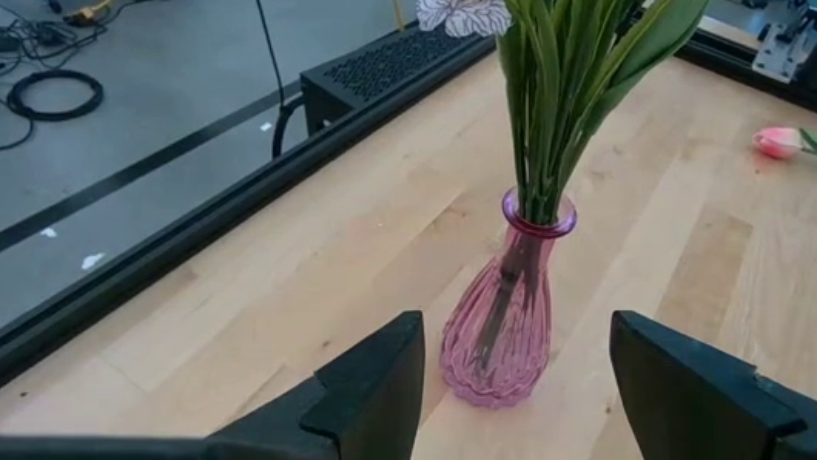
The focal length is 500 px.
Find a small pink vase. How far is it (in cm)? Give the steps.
Position in the image: (507, 320)
Opposite edges: (466, 291), (551, 309)
Span in the image = sqrt((551 - 466)**2 + (309 - 291)**2) = 87 px
True span ~ 5.0 cm
Depth = focal length * true span / span in the image = 500 * 5.0 / 87 = 28.7 cm
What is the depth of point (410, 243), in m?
0.41
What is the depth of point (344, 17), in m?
2.56
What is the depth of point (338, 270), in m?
0.38
